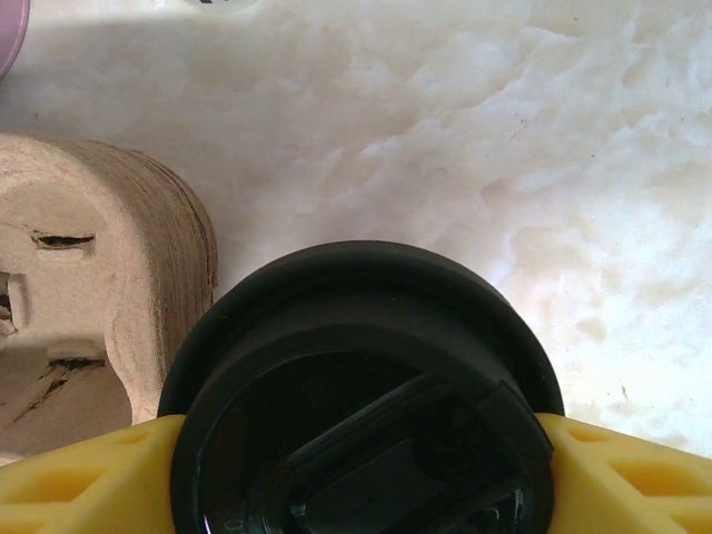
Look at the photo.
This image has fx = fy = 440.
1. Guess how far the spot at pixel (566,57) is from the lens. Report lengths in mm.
180
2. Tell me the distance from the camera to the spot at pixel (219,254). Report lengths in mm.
195
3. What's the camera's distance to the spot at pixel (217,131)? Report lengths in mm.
187
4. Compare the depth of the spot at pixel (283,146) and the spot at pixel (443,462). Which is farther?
spot at pixel (283,146)
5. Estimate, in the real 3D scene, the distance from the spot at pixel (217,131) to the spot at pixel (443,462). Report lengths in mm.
163
